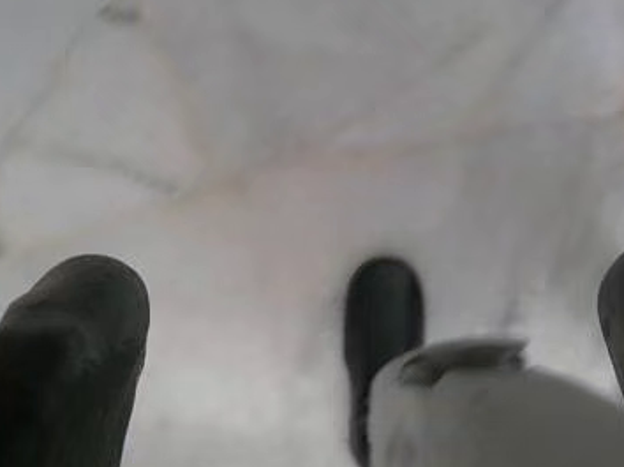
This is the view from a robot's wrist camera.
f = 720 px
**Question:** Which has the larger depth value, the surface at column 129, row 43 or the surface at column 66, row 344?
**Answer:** The surface at column 129, row 43

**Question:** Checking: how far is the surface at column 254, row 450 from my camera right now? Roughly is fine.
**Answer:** 23 inches

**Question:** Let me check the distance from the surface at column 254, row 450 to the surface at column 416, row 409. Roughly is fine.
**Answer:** 13 inches

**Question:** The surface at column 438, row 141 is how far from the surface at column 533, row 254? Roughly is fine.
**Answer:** 5 inches

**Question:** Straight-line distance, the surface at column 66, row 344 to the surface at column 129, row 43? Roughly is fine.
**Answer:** 20 inches

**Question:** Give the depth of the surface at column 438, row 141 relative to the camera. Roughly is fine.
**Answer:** 22 inches

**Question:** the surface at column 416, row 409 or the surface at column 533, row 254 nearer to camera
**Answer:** The surface at column 416, row 409

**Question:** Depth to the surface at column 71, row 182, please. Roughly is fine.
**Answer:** 23 inches

